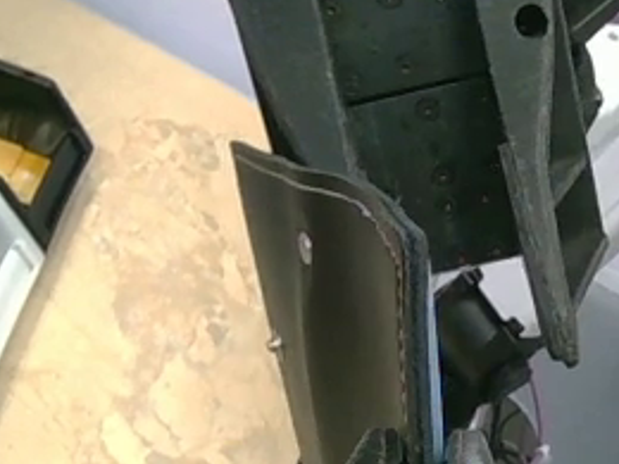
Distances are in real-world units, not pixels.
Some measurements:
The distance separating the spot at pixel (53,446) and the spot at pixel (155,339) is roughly 11 cm.
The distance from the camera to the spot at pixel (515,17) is 21 cm.
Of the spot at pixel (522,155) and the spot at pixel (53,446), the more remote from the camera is the spot at pixel (53,446).
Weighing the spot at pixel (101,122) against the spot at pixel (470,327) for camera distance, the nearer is the spot at pixel (470,327).
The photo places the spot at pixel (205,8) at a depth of 94 cm.
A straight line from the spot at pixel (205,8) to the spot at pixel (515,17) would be 76 cm long.
